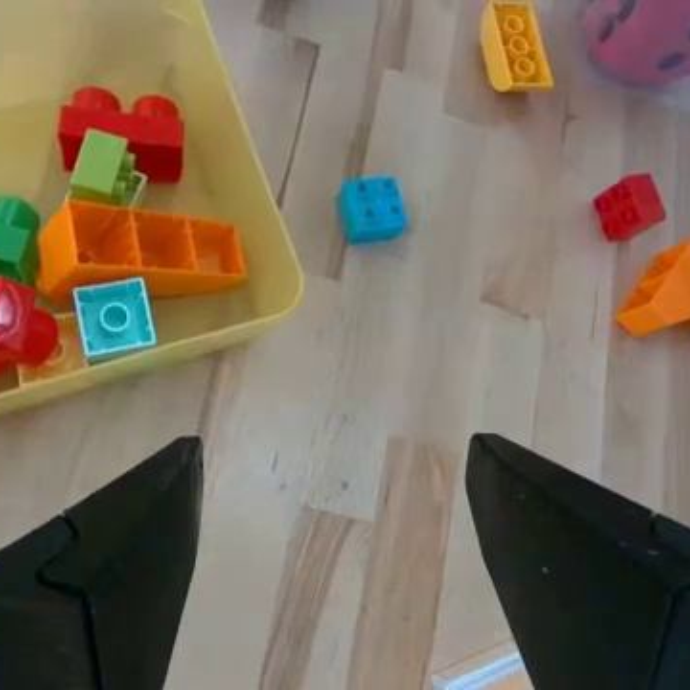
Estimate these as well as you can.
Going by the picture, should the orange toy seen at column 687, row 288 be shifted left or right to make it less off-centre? left
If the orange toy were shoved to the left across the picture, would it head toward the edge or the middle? the middle
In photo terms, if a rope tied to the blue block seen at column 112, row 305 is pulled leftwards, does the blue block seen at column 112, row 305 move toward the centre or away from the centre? away from the centre
